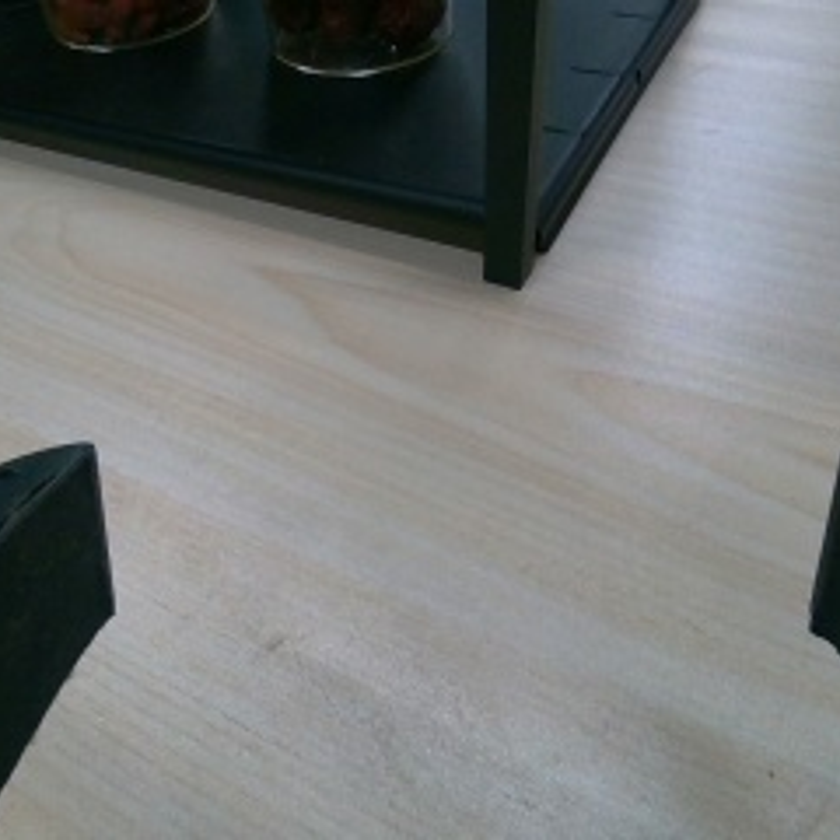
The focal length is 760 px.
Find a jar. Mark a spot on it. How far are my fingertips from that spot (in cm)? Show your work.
Where the fingertips would meet: pixel (447, 464), depth ≈ 11.2 cm
Jar: pixel (341, 36), depth ≈ 24.2 cm
Ahead = object depth - fingertip depth = 24.2 - 11.2 = 13.0 cm
Right of the fingertips ≈ -2.4 cm
Down from the fingertips ≈ -12.9 cm
Total distance = sqrt(ahead^2 + right^2 + down^2) = sqrt(13.0^2 + (-2.4)^2 + (-12.9)^2) = 18.5 cm
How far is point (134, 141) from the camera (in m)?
0.23
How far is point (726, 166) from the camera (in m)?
0.22
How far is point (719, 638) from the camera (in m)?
0.13
